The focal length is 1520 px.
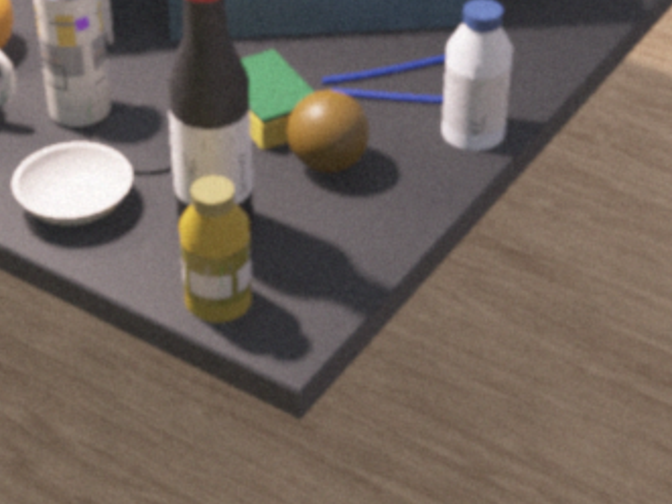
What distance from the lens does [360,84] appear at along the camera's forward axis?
1348 mm

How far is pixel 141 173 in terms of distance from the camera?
1.246m

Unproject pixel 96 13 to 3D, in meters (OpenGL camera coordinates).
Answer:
(-0.196, 0.195, -1.234)

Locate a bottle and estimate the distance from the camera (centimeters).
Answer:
(210,94), 108.6 centimeters

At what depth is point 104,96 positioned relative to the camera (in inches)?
50.71

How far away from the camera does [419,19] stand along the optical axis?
4.630 feet

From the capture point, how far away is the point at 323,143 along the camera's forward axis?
1208 mm

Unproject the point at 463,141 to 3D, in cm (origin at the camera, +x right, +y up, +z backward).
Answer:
(10.6, 9.2, -127.3)

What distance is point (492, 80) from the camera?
48.51 inches

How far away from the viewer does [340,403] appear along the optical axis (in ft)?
6.563

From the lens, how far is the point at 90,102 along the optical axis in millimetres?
1278
